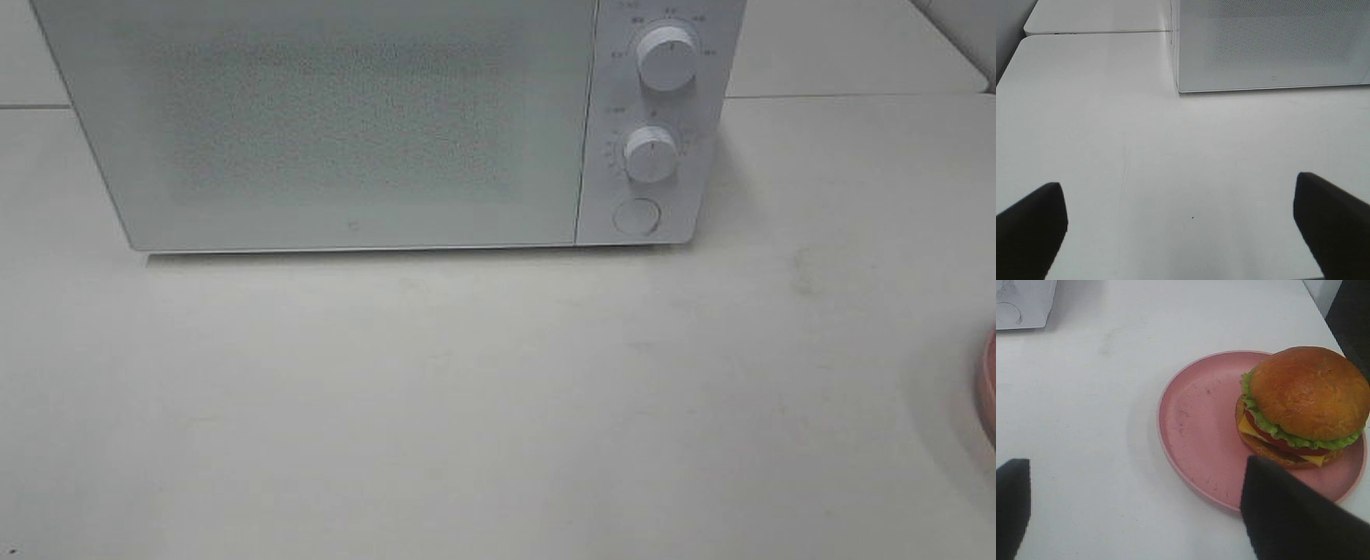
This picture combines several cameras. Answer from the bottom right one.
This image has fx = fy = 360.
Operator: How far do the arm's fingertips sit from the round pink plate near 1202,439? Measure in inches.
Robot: roughly 11.5 inches
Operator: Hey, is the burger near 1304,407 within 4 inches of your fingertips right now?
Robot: nope
